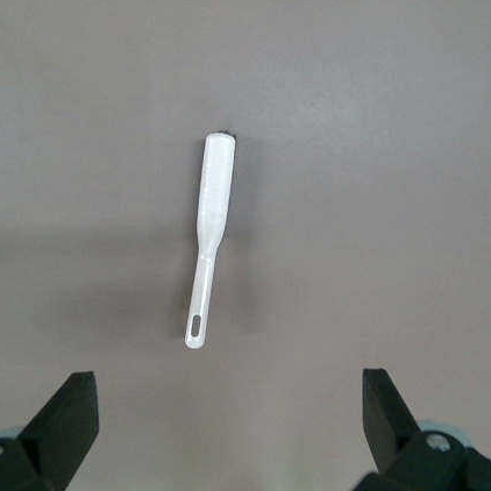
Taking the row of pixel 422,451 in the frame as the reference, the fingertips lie above it.
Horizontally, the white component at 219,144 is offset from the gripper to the left.
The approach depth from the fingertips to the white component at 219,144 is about 0.428 meters.
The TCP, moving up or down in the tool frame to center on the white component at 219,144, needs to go 0.099 meters up.
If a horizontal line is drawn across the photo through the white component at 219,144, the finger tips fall below it.
